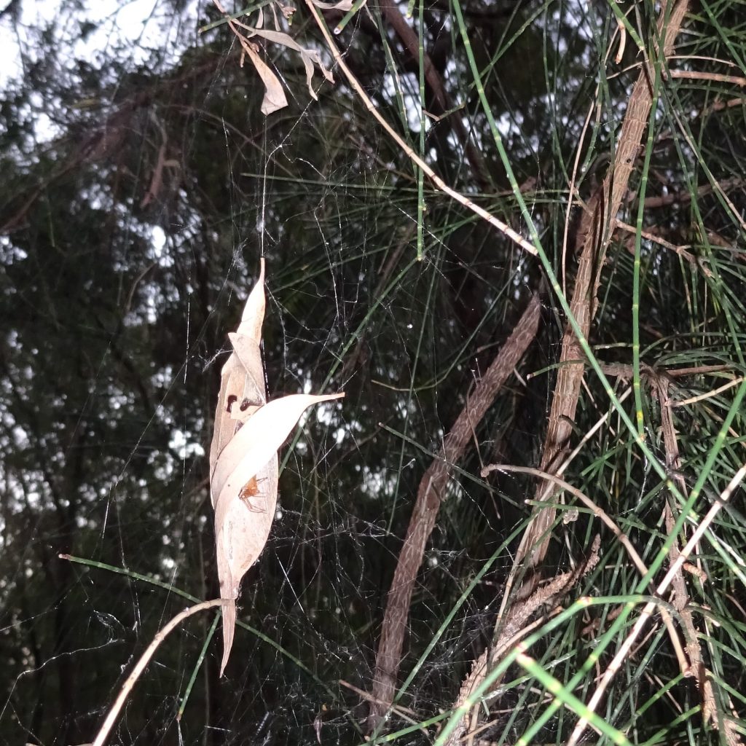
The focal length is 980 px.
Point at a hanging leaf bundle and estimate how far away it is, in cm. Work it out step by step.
Position in the image: (245, 456)
Edges: (221, 674), (263, 261)
Size in the image = √((263 - 221)² + (674 - 261)²) = 415 px
Real size ≈ 12.7 cm
Distance from the camera = focal length · real size / size in the image = 980 · 12.7 / 415 = 30.0 cm
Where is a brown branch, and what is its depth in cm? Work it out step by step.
Position in the image: (433, 502)
Edges: (368, 723), (535, 293)
Size in the image = √((535 - 368)² + (723 - 293)²) = 461 px
Real size ≈ 19.6 cm
Distance from the camera = focal length · real size / size in the image = 980 · 19.6 / 461 = 41.7 cm
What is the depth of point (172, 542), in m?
0.561
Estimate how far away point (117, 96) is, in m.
0.559
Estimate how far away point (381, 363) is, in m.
0.495
